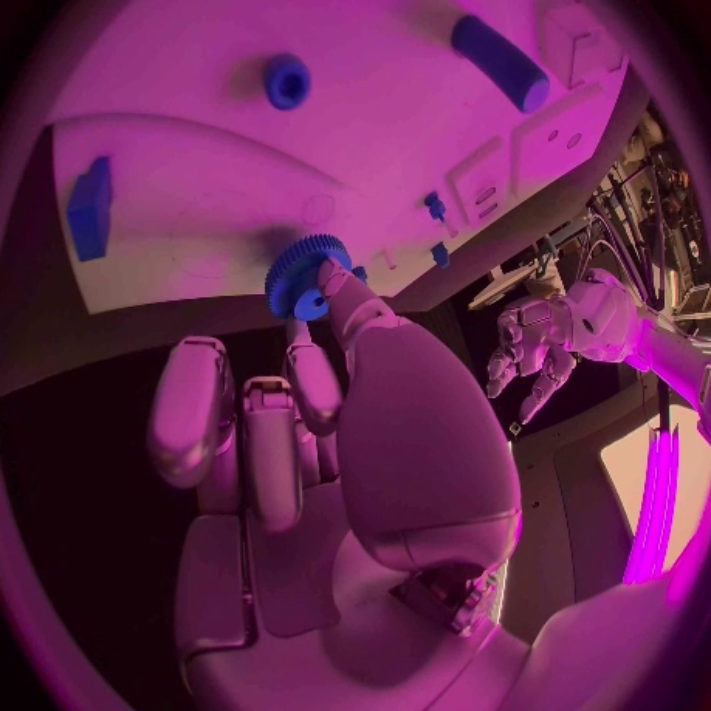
**Question:** Could you work out the distance between the spot at (448,278) and the spot at (183,273)? [millimeters]
**Answer:** 467 mm

**Question:** what is distance of the spot at (498,239) to the camera
[millimeters]
**Answer:** 321 mm

**Question:** I'd like the distance from the camera to the spot at (367,160). [millimeters]
**Answer:** 92 mm

**Question:** In this image, is the spot at (448,278) over 600 mm away from the camera?
**Answer:** no

**Question:** What is the true 3D distance from the spot at (220,206) to the spot at (498,239)? [millimeters]
**Answer:** 431 mm

